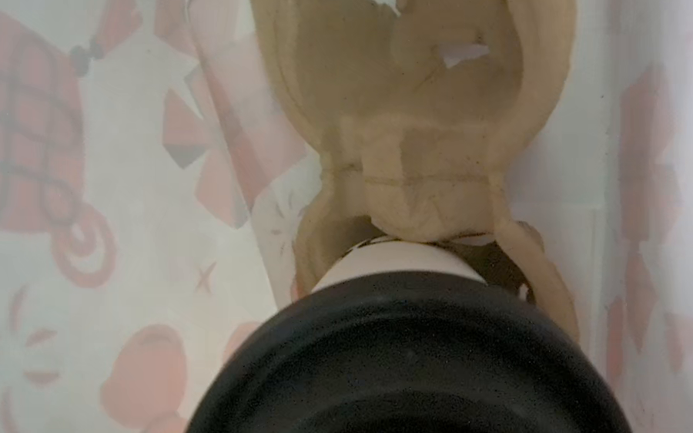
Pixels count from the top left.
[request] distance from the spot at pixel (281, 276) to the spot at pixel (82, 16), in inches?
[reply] They're about 3.7 inches apart.
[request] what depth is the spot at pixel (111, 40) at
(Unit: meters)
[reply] It's about 0.113 meters away.
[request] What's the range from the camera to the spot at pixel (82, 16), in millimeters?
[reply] About 105 millimeters from the camera.
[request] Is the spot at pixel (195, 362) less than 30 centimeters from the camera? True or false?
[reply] True.
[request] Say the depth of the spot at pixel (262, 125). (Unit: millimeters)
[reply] That's 168 millimeters.
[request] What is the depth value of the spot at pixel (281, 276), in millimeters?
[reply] Around 177 millimeters.
